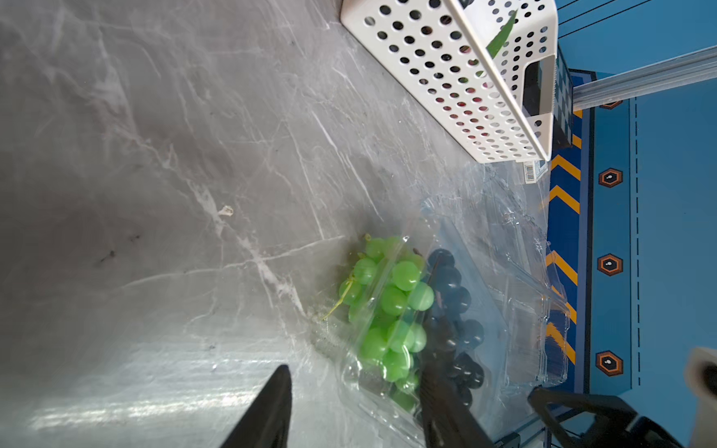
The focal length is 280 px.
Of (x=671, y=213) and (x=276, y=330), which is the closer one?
(x=276, y=330)

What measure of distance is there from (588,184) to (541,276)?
27.6 centimetres

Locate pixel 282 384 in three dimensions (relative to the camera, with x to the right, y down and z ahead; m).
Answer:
(-0.022, 0.044, 0.081)

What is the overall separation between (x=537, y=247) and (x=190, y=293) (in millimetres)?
616

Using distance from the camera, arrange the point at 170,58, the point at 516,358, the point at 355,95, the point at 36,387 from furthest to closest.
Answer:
the point at 516,358 → the point at 355,95 → the point at 170,58 → the point at 36,387

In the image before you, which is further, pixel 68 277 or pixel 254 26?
pixel 254 26

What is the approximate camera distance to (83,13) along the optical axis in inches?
4.62

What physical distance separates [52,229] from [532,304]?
0.663m

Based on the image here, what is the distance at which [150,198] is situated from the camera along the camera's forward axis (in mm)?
133

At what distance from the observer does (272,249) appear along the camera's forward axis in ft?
0.579

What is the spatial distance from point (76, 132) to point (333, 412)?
21.7cm

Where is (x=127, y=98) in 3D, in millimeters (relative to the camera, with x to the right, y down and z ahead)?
(-107, -54, 127)

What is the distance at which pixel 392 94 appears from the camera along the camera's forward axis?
0.850 ft

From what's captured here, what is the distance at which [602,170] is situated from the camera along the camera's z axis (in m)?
0.665

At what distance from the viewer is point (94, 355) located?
120mm

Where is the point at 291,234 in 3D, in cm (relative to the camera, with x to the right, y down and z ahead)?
(-4.5, 0.7, 18.5)

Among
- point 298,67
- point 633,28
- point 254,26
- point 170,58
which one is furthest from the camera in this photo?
point 633,28

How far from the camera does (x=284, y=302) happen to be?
0.182 m

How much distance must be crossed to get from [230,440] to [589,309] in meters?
0.785

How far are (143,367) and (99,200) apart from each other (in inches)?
2.97

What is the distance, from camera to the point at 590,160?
0.687 m

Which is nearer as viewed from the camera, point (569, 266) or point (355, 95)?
point (355, 95)

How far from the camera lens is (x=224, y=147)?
15.7cm
